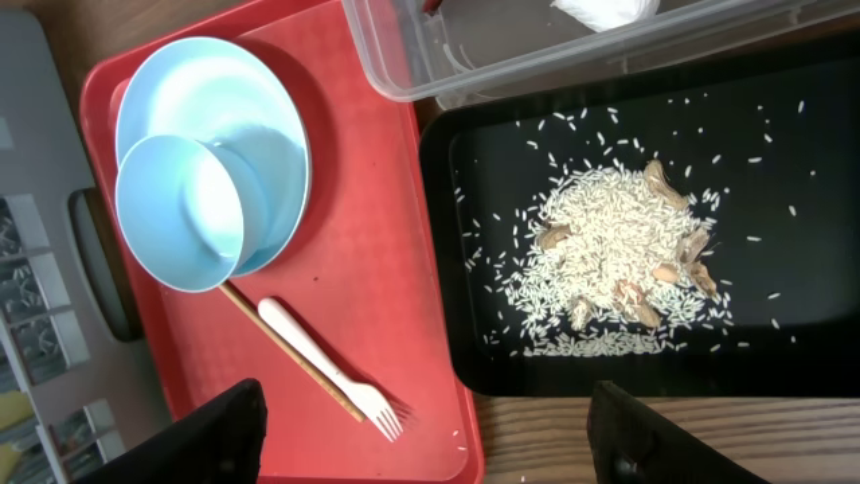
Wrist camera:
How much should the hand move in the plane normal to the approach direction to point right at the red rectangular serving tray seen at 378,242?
Left by 3.8 cm and down by 6.7 cm
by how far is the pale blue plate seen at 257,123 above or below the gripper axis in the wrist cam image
Up by 1.5 cm
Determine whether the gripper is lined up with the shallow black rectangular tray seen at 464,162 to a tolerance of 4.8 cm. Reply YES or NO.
YES
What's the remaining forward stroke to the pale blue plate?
27.1 cm
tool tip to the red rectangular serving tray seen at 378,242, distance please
24.1 cm
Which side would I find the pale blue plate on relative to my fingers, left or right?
Left
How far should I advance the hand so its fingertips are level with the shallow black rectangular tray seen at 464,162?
22.4 cm
